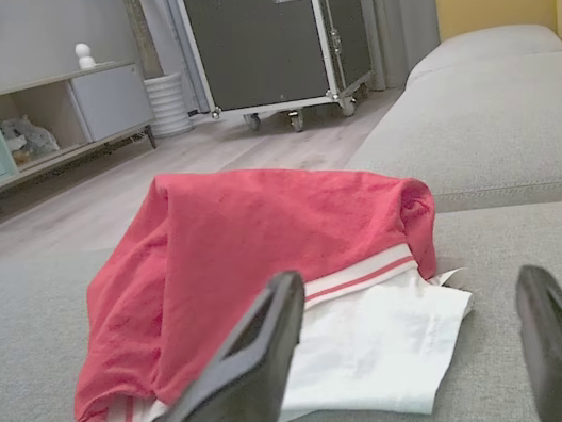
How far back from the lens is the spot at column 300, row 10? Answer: 2701 millimetres
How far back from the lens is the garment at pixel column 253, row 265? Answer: 316 millimetres
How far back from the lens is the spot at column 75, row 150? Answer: 2834 millimetres
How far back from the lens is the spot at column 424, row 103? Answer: 1060 millimetres
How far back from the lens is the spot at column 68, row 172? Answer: 3223 millimetres
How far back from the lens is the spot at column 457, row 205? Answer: 646 millimetres
